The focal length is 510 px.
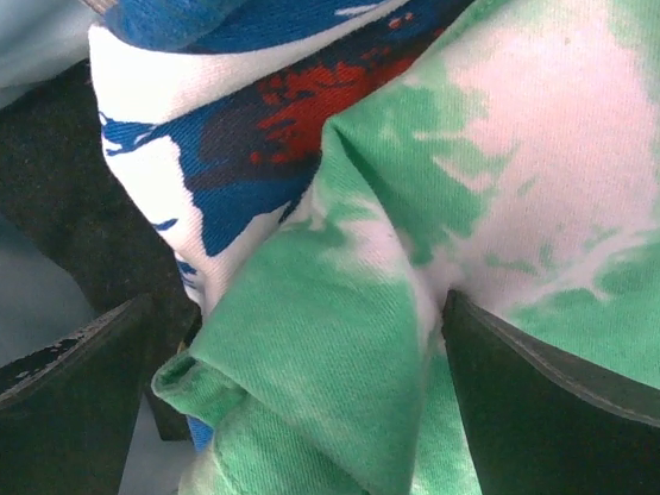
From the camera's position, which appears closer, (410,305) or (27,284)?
(410,305)

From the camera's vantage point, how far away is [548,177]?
0.414 feet

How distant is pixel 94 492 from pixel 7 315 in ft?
0.39

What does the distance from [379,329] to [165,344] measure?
0.319 feet

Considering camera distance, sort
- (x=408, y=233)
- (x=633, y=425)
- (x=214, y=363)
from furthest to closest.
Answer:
(x=408, y=233) → (x=214, y=363) → (x=633, y=425)

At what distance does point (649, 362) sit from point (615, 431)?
3.39 inches

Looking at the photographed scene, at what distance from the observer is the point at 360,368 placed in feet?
0.35

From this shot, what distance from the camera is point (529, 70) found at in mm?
118

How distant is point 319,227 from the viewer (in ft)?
0.38

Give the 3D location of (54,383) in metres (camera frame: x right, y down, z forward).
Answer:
(-0.047, 0.023, 0.085)

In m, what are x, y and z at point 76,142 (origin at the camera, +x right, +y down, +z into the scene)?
(-0.072, -0.030, 0.141)

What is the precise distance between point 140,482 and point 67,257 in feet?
0.40

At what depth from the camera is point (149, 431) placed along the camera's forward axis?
8.94 inches

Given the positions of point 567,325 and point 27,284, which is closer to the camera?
point 567,325

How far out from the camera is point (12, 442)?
7.3 cm

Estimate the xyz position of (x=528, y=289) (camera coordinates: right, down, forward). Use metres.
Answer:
(0.052, 0.011, 0.137)

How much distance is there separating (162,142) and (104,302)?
80mm

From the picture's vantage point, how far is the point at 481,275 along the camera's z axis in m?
0.14

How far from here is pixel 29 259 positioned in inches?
7.68

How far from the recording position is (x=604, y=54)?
0.379 feet

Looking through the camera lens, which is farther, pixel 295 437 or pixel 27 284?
pixel 27 284

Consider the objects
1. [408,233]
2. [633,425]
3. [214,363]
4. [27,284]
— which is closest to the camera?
[633,425]
